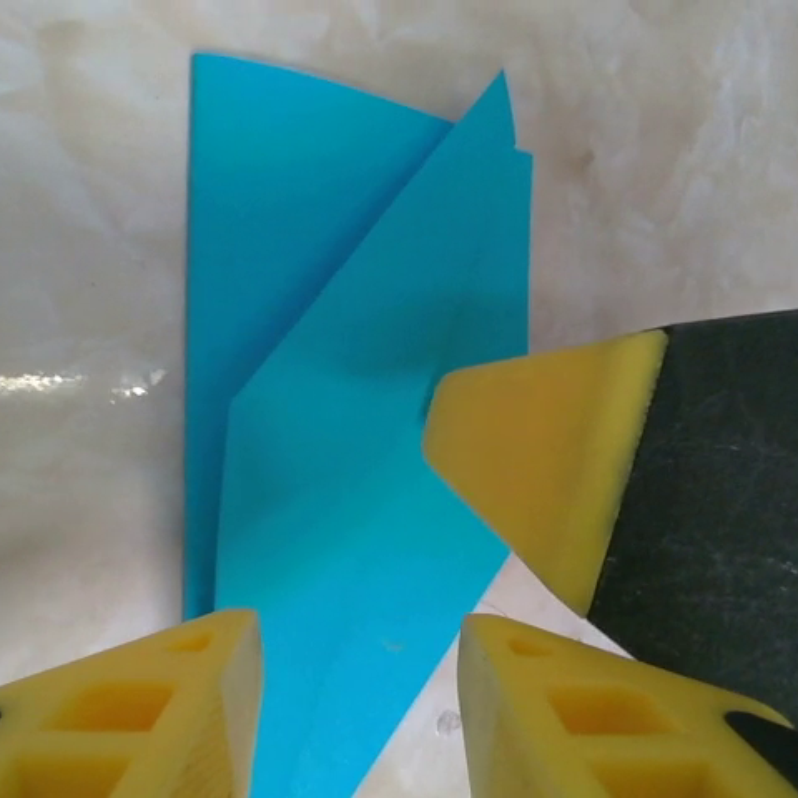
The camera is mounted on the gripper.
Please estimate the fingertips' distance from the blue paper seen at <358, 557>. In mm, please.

51 mm

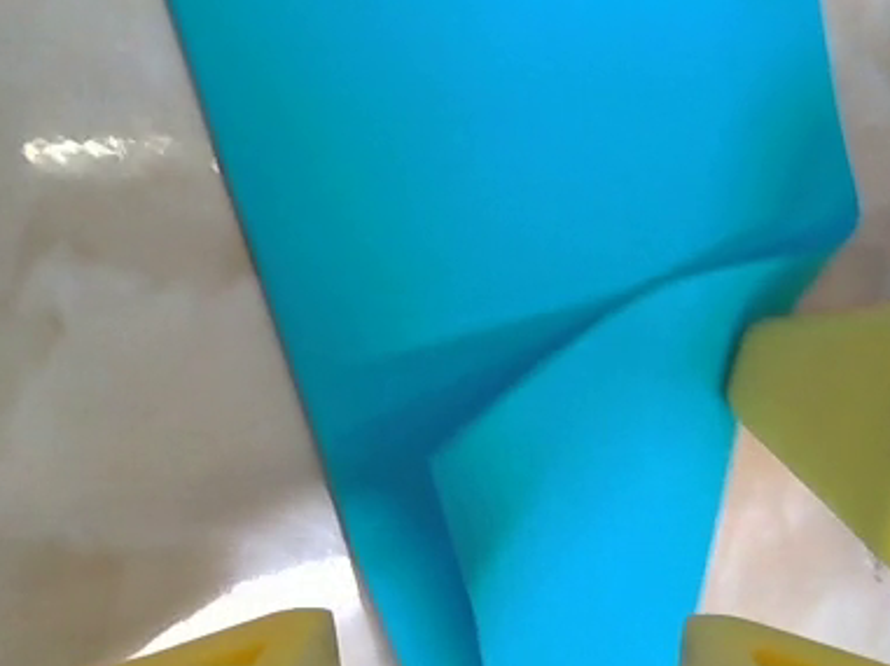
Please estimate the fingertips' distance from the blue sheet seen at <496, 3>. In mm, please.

75 mm

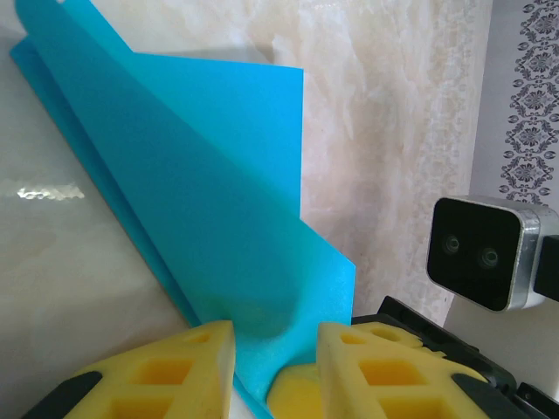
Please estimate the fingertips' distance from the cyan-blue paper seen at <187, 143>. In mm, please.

56 mm

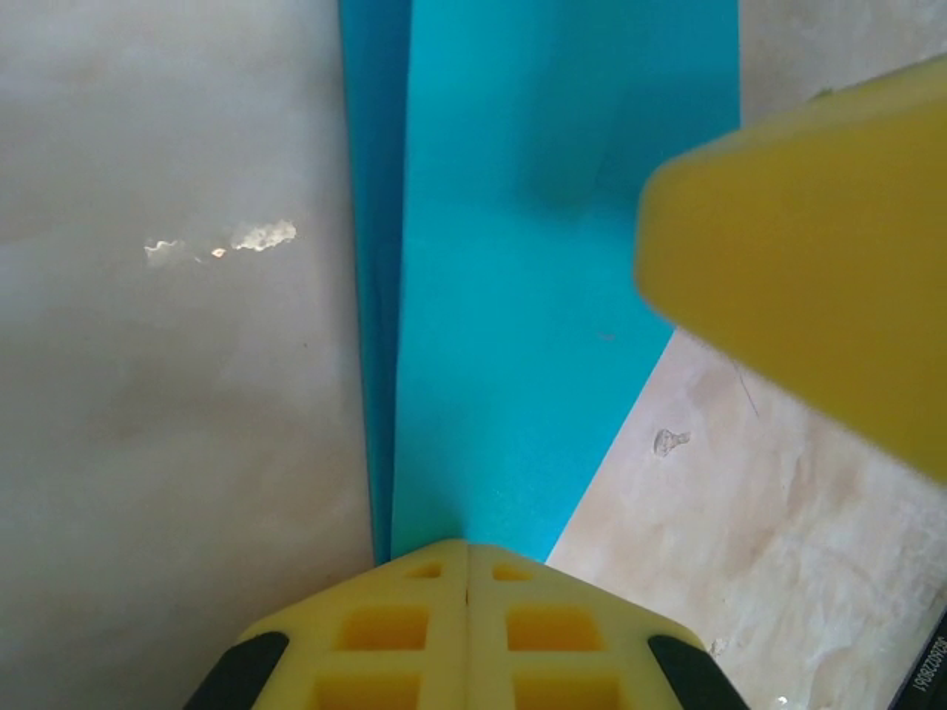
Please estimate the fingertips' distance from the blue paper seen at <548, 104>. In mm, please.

77 mm

